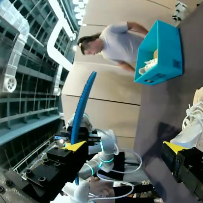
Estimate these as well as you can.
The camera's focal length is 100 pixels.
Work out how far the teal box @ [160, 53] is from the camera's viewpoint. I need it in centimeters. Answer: 35.2 centimeters
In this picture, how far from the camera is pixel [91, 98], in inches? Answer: 66.1 inches
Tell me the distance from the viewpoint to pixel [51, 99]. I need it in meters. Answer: 6.160 meters
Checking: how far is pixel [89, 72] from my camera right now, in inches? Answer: 73.8 inches
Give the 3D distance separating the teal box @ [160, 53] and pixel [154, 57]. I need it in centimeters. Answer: 40.7 centimeters
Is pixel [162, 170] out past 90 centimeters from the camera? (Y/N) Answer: N
